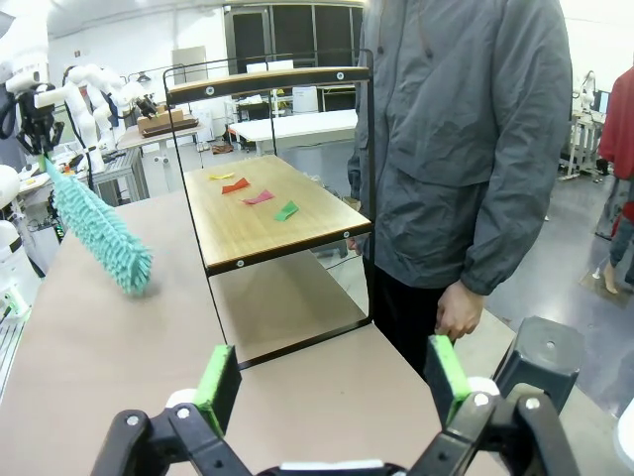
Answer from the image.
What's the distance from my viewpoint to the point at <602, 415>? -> 37.9in
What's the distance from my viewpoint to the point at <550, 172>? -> 15.6in
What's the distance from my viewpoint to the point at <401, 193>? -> 22.1in
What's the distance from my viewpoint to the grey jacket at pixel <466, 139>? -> 18.0in
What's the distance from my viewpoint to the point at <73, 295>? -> 23.9in
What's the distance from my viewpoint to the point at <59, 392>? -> 15.5in
